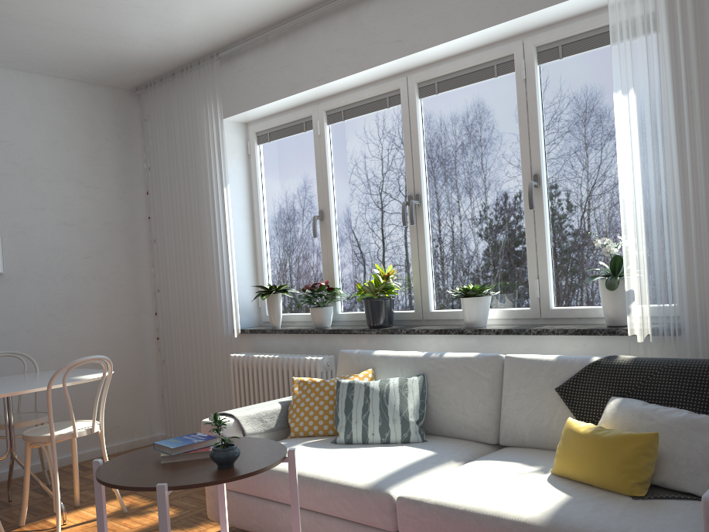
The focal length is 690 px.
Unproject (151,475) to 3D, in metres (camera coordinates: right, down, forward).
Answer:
(-0.62, 0.64, 2.07)

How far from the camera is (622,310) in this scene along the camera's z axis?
10.3 feet

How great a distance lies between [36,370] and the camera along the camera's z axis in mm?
4475

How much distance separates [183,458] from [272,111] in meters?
3.11

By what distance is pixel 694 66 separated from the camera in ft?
9.11

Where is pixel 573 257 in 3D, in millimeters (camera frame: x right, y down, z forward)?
(1107, -44, 3482)

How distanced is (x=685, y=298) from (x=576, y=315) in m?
0.67

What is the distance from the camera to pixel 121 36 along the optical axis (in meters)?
4.49

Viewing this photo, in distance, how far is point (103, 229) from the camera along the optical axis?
5.39 m

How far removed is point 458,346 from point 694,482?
1577 millimetres

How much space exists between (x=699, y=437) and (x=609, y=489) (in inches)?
13.5

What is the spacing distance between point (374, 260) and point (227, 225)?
3.75ft

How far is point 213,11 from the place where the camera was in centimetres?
419

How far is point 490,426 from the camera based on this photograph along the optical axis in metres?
3.09

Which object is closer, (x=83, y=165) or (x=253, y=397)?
(x=253, y=397)

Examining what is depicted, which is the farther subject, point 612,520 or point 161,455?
point 161,455

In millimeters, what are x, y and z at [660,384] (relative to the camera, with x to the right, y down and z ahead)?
(1163, 451, 2603)

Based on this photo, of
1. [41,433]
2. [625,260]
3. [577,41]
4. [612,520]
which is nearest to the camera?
[612,520]

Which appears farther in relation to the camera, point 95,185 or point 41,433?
point 95,185

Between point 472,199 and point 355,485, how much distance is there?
1848mm

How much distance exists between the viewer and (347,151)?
4498 millimetres

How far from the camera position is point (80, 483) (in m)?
4.50

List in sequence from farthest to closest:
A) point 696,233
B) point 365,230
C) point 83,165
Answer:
point 83,165, point 365,230, point 696,233
